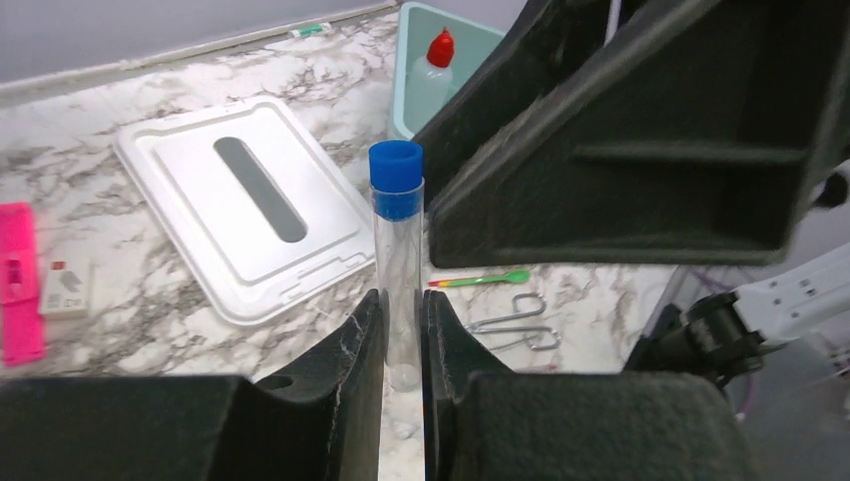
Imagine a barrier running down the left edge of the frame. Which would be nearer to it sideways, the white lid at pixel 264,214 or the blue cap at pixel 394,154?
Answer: The white lid.
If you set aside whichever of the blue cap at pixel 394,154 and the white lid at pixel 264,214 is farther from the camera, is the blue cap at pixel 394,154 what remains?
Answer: Yes.
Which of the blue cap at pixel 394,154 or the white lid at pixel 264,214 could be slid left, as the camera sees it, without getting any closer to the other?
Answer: The white lid.
